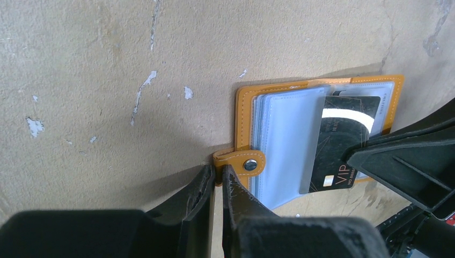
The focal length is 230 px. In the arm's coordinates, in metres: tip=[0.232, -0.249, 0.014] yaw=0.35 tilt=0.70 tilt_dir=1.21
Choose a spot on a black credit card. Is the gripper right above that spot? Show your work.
Black credit card: at (338, 145)
Where the gripper would land: (214, 165)
Gap right in the picture ≈ 0.101 m
Gap up in the picture ≈ 0.003 m
Picture right, in the arm's axes = (cos(yaw), sin(yaw)) = (cos(0.35), sin(0.35)) = (0.939, 0.343)
Picture up, in the arm's axes = (-sin(yaw), cos(yaw)) = (-0.343, 0.939)
Move = gap right * picture right + gap up * picture up = 0.101 * (0.939, 0.343) + 0.003 * (-0.343, 0.939) = (0.094, 0.037) m
Goal = tip + move = (0.232, -0.249) + (0.094, 0.037) = (0.326, -0.212) m
Distance to move = sqrt(0.094^2 + 0.037^2) = 0.101 m
Lined up (within 0.02 m)? 0.101 >= 0.02, so no
